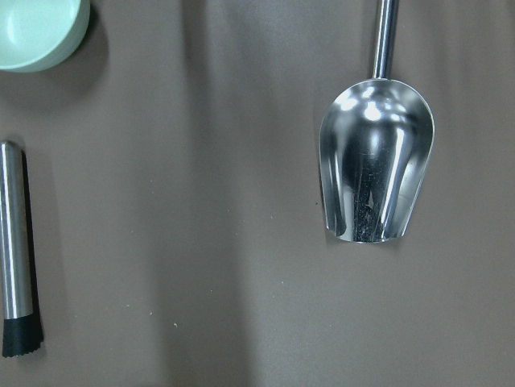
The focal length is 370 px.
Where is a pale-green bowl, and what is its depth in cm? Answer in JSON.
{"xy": [42, 31], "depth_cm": 37.3}
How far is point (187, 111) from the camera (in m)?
0.369
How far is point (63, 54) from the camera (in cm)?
34.3
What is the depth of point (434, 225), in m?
0.350
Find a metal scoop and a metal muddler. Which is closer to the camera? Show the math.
Metal scoop: pixel (378, 126), depth ~ 32.2 cm
Metal muddler: pixel (22, 324), depth ~ 35.4 cm
Depths: 32.2 < 35.4
Closer: metal scoop
